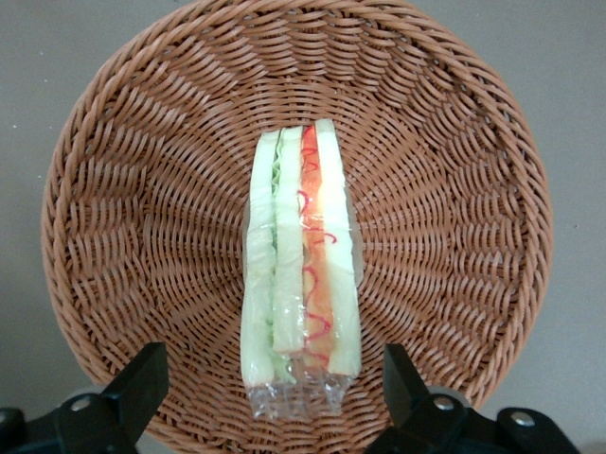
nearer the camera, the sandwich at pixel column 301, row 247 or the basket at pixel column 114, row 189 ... the sandwich
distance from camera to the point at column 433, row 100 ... 22 cm
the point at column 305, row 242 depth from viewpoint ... 17 cm
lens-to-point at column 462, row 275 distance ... 25 cm
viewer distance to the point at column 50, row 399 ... 28 cm
